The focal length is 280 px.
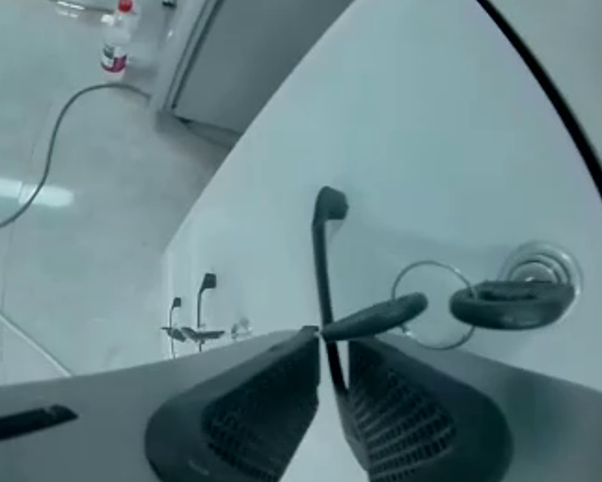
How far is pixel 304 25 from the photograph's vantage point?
1.432ft

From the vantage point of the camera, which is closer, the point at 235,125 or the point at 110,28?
the point at 110,28

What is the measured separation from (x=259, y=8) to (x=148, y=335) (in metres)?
0.648

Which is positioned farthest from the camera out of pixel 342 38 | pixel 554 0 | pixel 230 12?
pixel 230 12

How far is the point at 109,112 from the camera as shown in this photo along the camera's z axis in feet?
1.925

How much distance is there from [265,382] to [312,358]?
0.027 meters

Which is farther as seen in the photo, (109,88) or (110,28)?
(109,88)

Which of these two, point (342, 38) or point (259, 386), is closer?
point (259, 386)

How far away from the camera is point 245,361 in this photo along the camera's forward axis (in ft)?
0.282

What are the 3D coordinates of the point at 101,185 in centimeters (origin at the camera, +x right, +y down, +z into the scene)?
(-43.8, -10.6, 54.8)

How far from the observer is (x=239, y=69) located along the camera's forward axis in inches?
20.89

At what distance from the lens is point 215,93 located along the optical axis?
1.952 feet

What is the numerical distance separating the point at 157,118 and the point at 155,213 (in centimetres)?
26.5

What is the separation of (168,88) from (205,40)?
0.542 ft

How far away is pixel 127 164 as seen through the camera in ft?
1.938

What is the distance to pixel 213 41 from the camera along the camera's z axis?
0.448m

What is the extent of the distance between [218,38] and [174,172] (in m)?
0.337

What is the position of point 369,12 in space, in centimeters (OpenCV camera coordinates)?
(3.4, -11.8, 11.3)

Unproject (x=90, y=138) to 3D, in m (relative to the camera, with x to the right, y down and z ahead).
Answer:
(-0.494, -0.215, 0.550)

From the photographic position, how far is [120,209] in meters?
0.561

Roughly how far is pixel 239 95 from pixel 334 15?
29.6 centimetres

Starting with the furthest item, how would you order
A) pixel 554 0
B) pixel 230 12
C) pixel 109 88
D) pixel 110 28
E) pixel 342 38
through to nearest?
pixel 109 88, pixel 110 28, pixel 230 12, pixel 342 38, pixel 554 0

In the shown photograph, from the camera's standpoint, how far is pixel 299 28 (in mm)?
443
